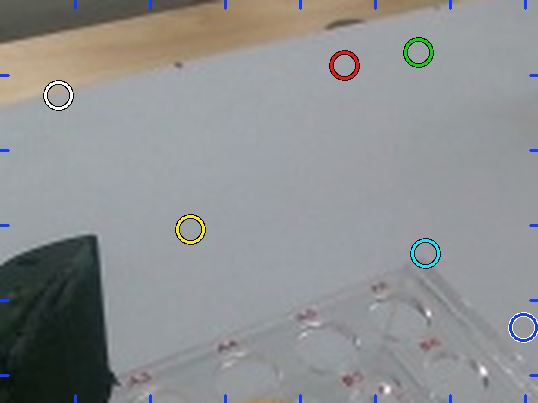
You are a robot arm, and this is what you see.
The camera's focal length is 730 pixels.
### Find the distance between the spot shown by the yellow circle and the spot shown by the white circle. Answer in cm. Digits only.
12.9

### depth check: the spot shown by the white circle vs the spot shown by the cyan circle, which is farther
spot shown by the white circle

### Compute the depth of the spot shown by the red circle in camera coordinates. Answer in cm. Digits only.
45.0

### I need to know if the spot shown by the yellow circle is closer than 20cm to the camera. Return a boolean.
False

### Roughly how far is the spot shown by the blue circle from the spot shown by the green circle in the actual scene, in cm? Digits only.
23.0

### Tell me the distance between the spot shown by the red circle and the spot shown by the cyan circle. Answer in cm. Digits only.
16.5

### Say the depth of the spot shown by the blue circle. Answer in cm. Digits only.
29.4

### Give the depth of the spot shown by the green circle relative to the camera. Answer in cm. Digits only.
47.1

